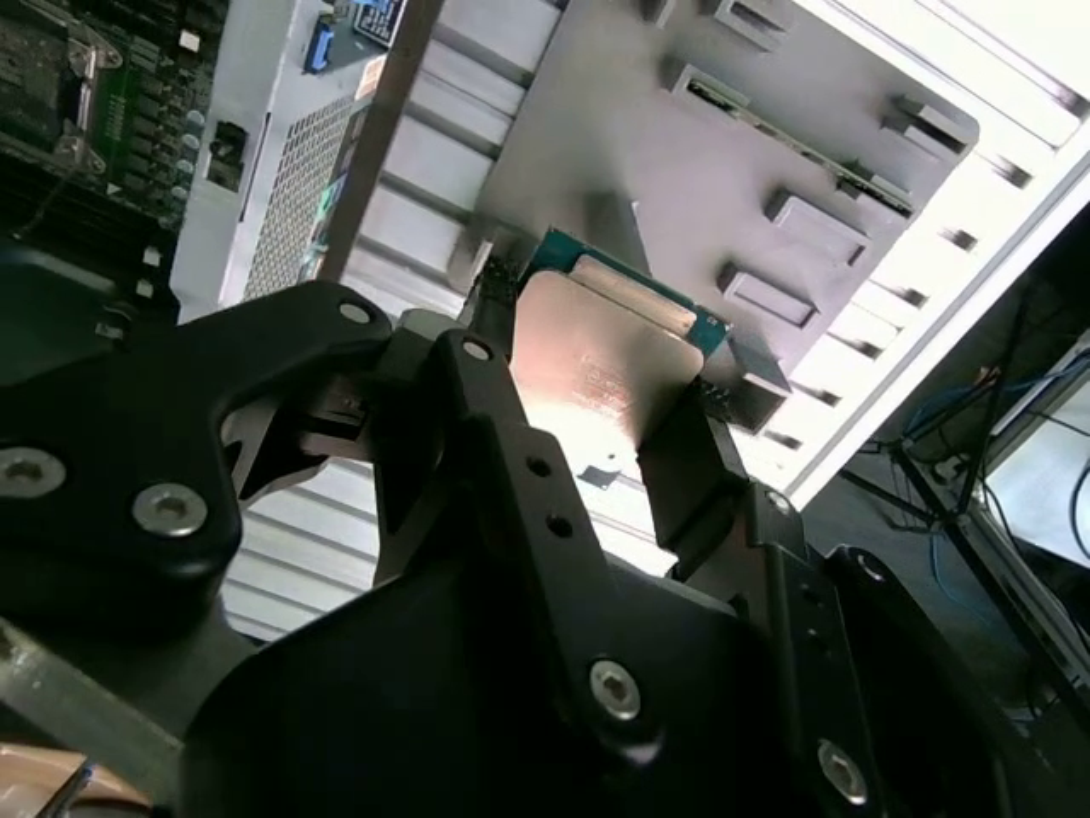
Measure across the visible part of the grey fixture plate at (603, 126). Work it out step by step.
Actual size ≈ 21.5 cm
Opposite edges: (544, 61), (893, 242)
Size in pixels = sqrt((893 - 544)^2 + (242 - 61)^2) = 393 px
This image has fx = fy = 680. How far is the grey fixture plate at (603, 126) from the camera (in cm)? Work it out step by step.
Distance from the camera = focal length * actual size / size in pixels = 680 * 21.5 / 393 = 37.2 cm
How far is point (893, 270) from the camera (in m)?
0.391
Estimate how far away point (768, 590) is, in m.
0.091
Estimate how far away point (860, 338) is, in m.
0.415
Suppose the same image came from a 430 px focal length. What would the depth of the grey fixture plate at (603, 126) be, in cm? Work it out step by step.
Distance from the camera = focal length * actual size / size in pixels = 430 * 21.5 / 393 = 23.5 cm
